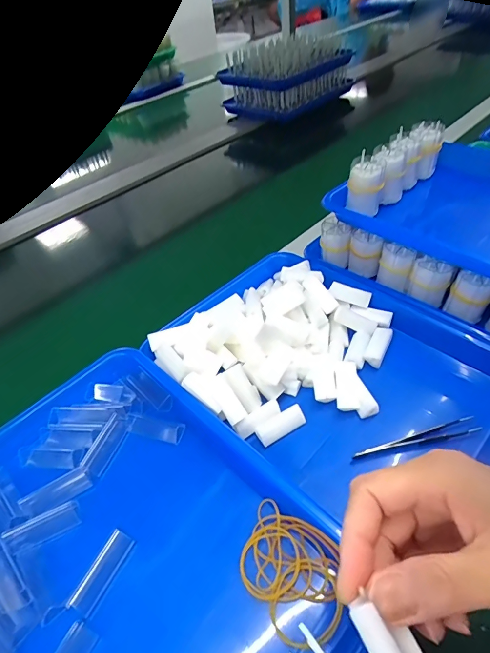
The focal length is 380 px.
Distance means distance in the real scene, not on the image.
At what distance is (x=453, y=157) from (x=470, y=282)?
23.8 cm

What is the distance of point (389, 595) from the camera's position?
0.159 meters

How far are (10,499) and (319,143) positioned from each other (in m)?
1.098

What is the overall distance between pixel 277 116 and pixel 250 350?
2.531 ft

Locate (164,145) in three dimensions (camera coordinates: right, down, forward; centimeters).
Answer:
(-28.1, -63.6, 134.1)

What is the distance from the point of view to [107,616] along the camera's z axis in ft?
0.873

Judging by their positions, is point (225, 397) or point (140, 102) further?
point (140, 102)

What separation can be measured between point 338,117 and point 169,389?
1.018 meters

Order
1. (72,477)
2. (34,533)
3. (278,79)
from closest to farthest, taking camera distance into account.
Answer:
(34,533)
(72,477)
(278,79)

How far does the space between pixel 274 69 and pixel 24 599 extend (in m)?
0.998

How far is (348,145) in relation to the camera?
1.156 m

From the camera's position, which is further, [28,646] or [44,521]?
[44,521]

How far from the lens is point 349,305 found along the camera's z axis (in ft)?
1.418

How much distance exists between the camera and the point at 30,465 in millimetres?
347

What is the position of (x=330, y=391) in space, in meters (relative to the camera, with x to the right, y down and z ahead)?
(0.081, 0.061, 0.362)

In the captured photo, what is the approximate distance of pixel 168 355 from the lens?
38.9 centimetres

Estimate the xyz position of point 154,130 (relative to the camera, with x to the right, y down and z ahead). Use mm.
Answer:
(-305, -665, 1295)

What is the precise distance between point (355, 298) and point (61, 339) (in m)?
1.069

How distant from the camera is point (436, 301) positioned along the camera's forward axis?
0.446 meters

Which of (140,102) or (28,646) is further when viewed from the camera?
(140,102)

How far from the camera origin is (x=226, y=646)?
0.253 meters

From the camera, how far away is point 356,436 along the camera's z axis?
35.0 cm

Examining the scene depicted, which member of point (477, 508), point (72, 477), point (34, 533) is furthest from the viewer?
point (72, 477)
